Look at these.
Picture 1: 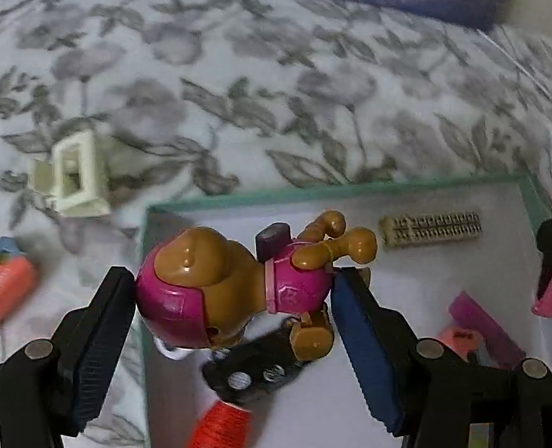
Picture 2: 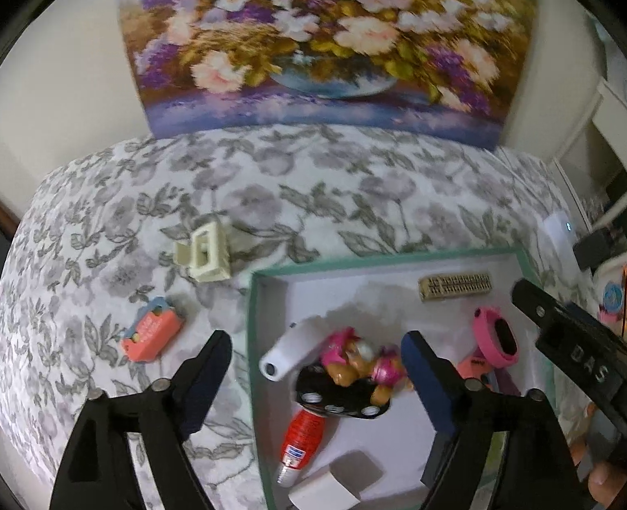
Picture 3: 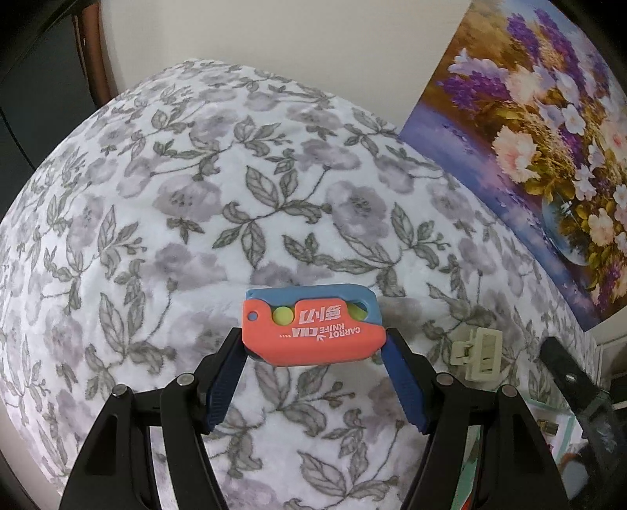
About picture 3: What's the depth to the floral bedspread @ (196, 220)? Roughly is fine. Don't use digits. eight inches
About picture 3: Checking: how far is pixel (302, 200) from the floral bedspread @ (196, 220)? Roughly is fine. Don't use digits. four inches
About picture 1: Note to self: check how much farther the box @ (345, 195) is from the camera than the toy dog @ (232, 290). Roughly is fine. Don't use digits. five inches
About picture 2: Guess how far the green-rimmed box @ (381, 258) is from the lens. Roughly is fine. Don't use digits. eight inches
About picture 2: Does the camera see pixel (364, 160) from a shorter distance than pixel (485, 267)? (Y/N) N
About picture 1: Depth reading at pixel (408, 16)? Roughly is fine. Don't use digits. fourteen inches
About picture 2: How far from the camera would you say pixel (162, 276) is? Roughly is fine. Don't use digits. nine inches
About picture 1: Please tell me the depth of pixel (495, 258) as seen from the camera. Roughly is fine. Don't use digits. ten inches
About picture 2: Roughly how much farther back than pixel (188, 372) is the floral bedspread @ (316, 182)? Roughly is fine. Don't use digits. eight inches
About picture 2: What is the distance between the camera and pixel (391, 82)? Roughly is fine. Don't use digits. eleven inches
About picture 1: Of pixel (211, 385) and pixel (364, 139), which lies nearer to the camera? pixel (211, 385)
